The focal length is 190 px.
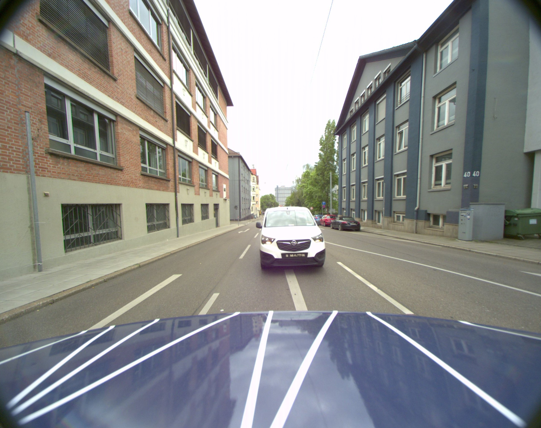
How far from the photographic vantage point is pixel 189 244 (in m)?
10.8

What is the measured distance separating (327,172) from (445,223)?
28.6 metres

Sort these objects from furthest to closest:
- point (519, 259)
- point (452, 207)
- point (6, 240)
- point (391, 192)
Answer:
point (391, 192)
point (452, 207)
point (519, 259)
point (6, 240)

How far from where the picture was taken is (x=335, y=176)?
39300mm

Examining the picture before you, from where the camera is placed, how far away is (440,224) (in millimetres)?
12099

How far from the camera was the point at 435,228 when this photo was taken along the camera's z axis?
1256cm

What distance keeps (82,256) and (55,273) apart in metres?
0.96

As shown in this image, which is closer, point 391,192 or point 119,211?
point 119,211

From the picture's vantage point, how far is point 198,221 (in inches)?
657

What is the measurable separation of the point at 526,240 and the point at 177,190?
19.5 meters

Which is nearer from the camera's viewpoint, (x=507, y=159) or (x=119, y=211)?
(x=119, y=211)

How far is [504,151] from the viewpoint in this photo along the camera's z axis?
32.0 feet

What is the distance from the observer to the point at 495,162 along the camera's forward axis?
9.85 m

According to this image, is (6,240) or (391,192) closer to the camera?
(6,240)

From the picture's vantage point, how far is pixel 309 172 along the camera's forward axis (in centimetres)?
5046

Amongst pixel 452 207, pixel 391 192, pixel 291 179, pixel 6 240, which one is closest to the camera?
pixel 6 240

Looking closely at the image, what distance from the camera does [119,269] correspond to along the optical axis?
6079mm

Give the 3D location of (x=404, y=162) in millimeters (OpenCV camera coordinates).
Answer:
(10490, -4256, 15024)

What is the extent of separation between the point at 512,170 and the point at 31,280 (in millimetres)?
19772

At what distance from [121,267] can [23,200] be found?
9.49 ft

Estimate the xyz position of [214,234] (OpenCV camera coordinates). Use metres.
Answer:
(-4.93, 1.56, 16.35)

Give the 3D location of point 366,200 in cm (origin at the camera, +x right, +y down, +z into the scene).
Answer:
(1053, -176, 2105)

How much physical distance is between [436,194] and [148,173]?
17.3 meters
